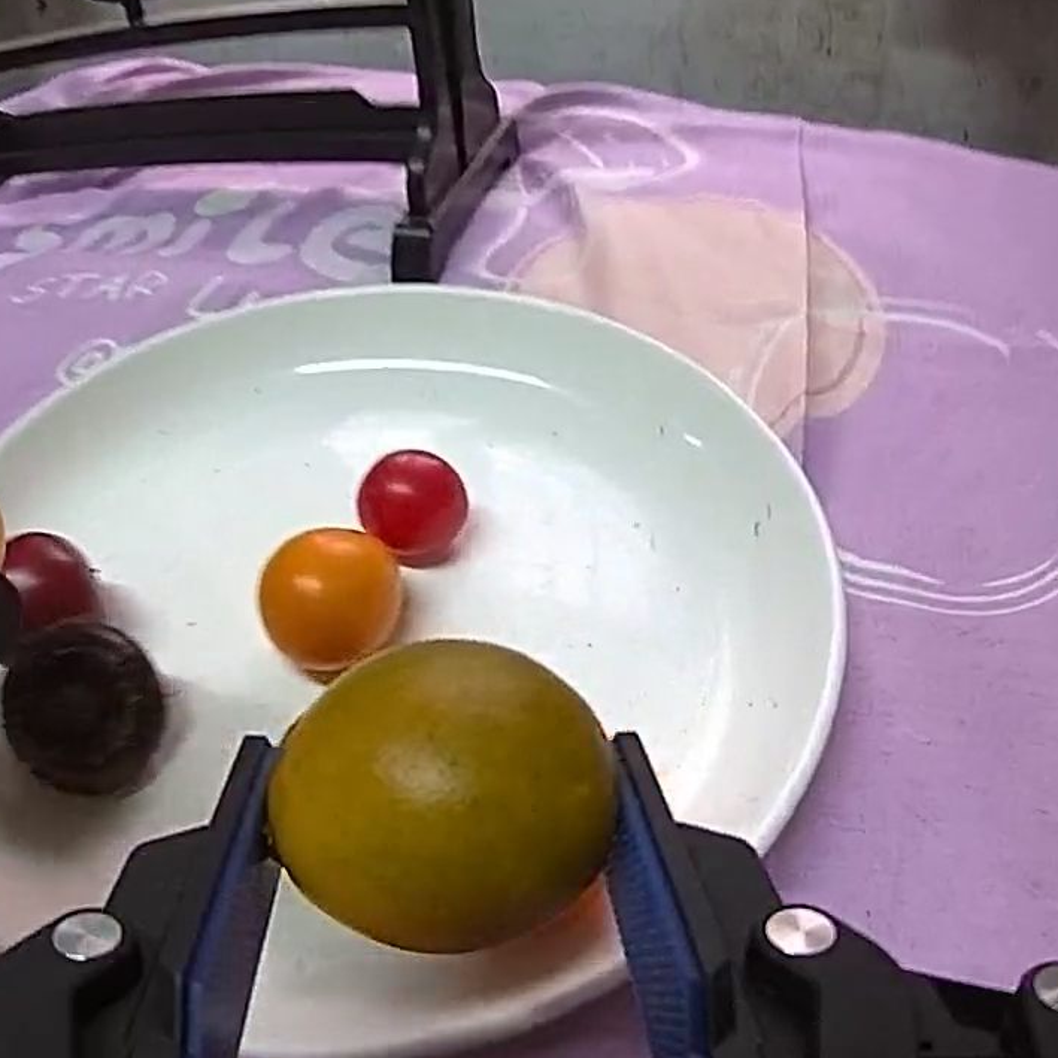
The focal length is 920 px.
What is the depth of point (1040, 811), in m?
0.180
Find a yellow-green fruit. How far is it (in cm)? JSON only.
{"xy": [446, 782], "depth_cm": 9.2}
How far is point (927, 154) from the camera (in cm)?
41.0
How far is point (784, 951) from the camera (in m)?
0.070
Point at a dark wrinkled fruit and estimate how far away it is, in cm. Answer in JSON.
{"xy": [82, 688], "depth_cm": 20.6}
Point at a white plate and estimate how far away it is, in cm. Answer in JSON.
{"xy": [646, 540], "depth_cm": 25.9}
